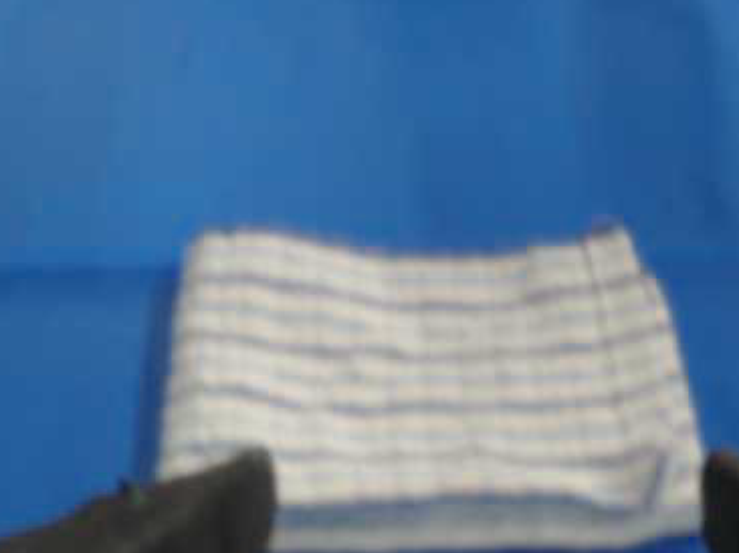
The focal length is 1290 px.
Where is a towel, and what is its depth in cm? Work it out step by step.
Location: (431, 394)
Edges: (166, 393), (687, 390)
Size in pixels = √((687 − 166)² + (393 − 390)²) = 521 px
Real size ≈ 19.2 cm
Depth = focal length × real size ÷ size in pixels = 1290 × 19.2 ÷ 521 = 47.5 cm
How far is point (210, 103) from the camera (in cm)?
60.3
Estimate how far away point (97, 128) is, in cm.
58.8
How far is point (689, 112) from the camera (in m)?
0.61
